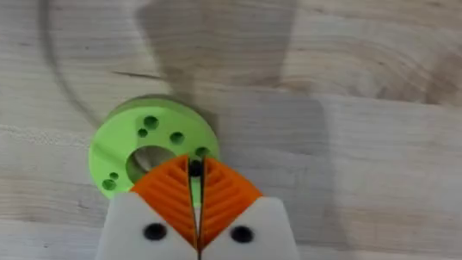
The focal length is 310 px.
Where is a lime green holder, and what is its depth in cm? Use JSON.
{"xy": [150, 121], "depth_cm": 20.8}
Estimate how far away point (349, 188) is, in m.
0.242
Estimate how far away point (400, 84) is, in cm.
20.0
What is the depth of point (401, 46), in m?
0.188
